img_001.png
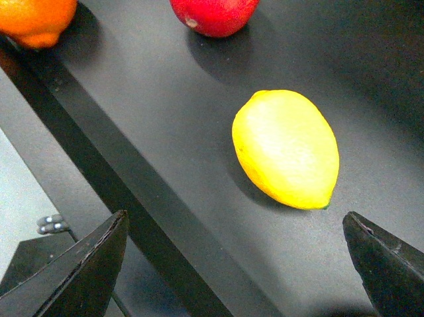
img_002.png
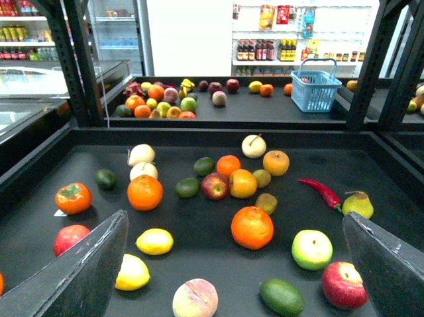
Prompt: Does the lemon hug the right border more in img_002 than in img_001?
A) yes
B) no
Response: B) no

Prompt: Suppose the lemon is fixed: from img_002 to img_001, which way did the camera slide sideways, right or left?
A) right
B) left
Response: B) left

